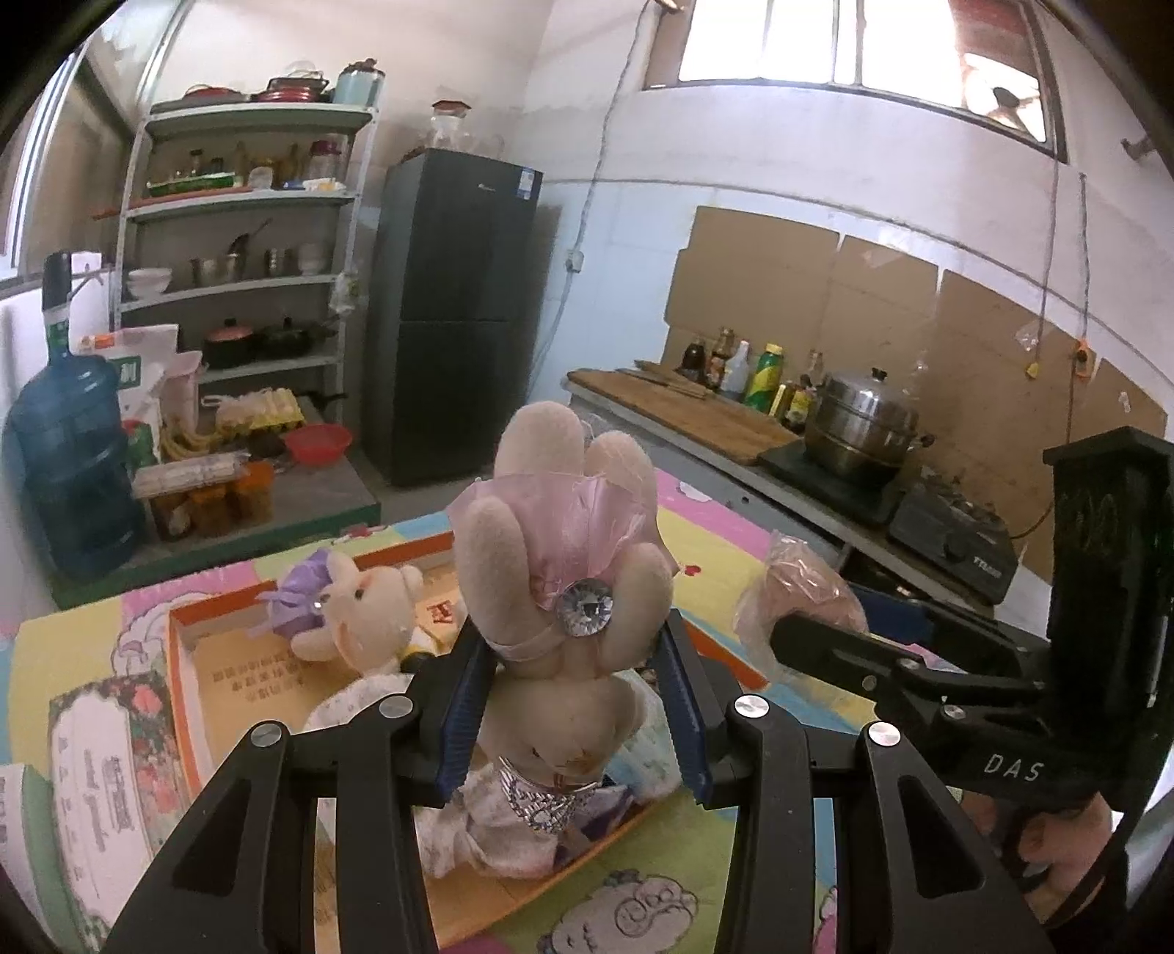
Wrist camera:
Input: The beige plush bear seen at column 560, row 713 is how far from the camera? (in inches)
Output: ~4.0 in
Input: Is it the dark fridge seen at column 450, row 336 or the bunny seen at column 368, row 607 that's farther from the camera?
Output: the dark fridge
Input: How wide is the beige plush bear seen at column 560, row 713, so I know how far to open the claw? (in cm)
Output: ~5.0 cm
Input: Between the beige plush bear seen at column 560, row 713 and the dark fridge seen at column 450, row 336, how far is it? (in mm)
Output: ~1939 mm
